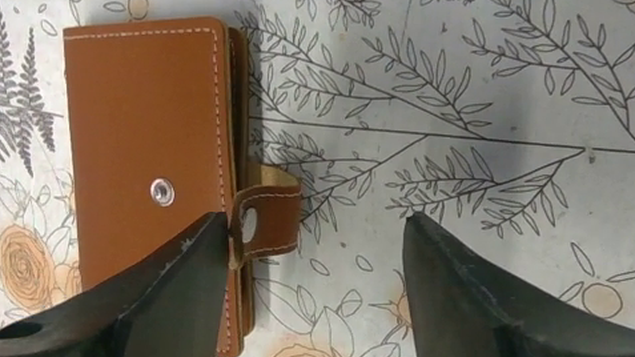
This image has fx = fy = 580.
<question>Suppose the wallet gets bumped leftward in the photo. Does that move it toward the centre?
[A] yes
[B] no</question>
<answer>B</answer>
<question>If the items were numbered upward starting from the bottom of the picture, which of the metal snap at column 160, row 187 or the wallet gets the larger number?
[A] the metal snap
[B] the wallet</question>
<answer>B</answer>
